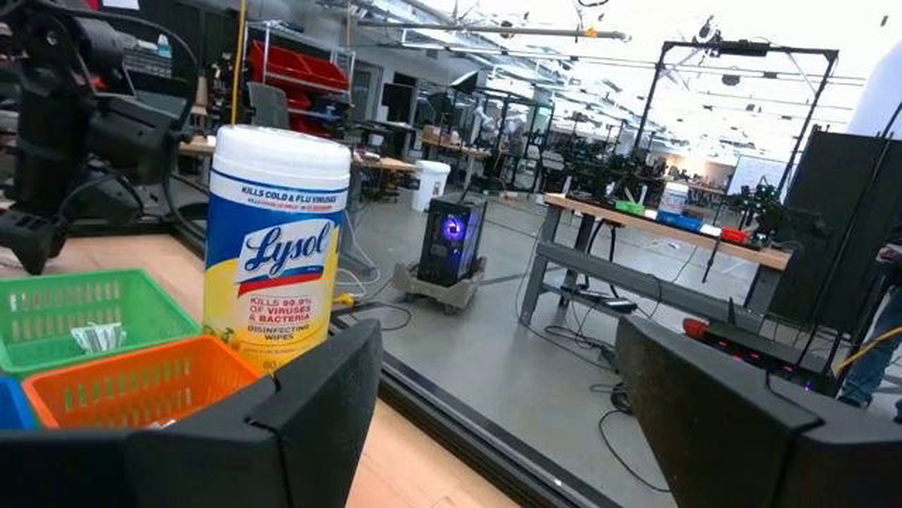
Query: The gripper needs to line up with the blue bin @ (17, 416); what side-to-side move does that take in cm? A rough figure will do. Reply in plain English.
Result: Laterally, the blue bin @ (17, 416) lies away from the gripper tips by 26 cm to the left.
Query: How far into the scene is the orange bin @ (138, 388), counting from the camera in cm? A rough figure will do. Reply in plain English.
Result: The estimated depth of the orange bin @ (138, 388) from the camera is 31 cm.
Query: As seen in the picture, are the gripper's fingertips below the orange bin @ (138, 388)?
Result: No.
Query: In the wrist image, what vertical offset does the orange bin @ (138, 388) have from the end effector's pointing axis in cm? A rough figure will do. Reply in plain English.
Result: Aligning the fingers with the orange bin @ (138, 388), as seen in the wrist camera, takes a vertical move of 14 cm down.
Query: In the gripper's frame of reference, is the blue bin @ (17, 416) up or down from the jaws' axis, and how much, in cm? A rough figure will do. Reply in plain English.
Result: The TCP, moving up or down in gripper coordinates to center on the blue bin @ (17, 416), needs to go 12 cm down.
